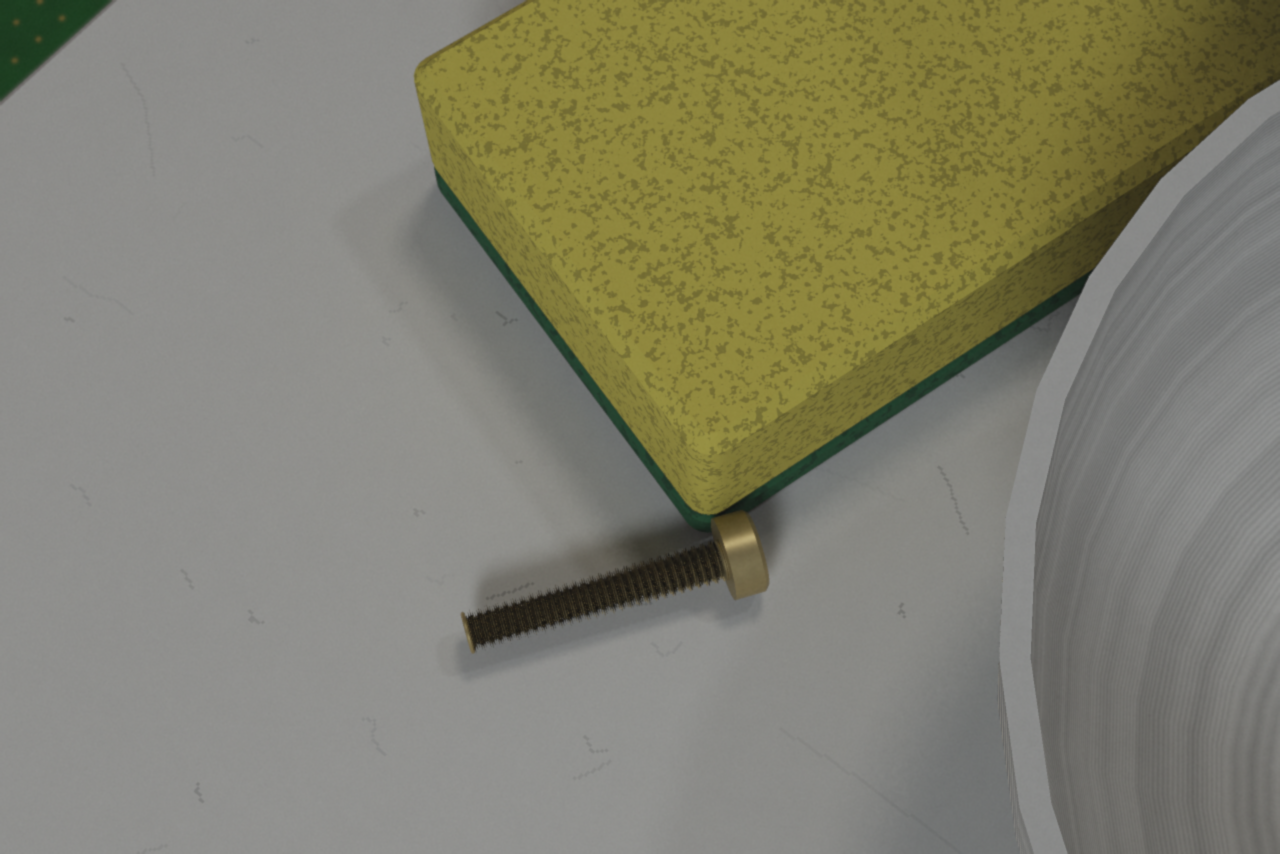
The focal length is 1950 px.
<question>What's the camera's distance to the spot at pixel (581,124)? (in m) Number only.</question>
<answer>0.260</answer>
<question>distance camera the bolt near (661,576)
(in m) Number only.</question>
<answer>0.259</answer>
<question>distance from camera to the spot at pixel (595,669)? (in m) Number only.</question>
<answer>0.262</answer>
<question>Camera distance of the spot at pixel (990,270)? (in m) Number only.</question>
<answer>0.251</answer>
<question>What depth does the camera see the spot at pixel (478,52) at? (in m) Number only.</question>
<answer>0.265</answer>
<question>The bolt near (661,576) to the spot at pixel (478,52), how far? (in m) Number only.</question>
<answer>0.075</answer>
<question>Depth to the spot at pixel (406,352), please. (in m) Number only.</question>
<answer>0.281</answer>
